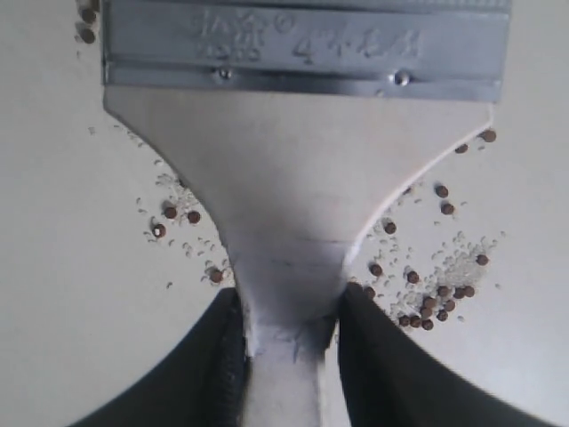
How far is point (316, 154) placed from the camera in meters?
0.103

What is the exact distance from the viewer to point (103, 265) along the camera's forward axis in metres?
0.271

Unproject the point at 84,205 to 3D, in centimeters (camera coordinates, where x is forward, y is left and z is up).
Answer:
(26.4, 11.9, -0.6)

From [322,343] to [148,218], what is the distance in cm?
18.3

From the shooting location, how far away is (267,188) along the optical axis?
105 millimetres

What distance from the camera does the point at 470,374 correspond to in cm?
31.7

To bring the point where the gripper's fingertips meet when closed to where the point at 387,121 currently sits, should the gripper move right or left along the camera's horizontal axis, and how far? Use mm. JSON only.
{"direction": "right", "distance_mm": 22}

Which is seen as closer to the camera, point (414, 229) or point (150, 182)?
point (150, 182)

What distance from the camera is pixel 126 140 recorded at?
0.856 feet

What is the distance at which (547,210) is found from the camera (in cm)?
30.2

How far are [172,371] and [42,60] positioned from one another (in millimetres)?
229

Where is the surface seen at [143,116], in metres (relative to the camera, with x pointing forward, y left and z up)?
(0.103, 0.032, 0.019)

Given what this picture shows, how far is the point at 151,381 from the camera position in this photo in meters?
0.079

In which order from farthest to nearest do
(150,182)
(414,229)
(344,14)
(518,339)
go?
(518,339), (414,229), (150,182), (344,14)

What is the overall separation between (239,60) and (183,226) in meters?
0.189

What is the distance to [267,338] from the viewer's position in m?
0.113

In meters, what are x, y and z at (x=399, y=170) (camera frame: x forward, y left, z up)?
(0.104, -0.028, 0.006)

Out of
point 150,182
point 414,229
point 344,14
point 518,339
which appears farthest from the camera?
point 518,339

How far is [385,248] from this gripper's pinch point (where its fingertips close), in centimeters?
18.4

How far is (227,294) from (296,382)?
0.097ft

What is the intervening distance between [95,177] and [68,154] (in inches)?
0.77

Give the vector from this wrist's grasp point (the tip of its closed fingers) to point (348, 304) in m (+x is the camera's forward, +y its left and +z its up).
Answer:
(-0.010, -0.015, 0.007)

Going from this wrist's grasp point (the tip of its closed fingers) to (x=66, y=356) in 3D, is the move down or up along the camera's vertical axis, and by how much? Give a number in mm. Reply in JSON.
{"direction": "down", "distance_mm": 67}

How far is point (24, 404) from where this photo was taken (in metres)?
0.279

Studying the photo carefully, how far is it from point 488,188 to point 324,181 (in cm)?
22.8

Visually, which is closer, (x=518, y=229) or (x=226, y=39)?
(x=226, y=39)
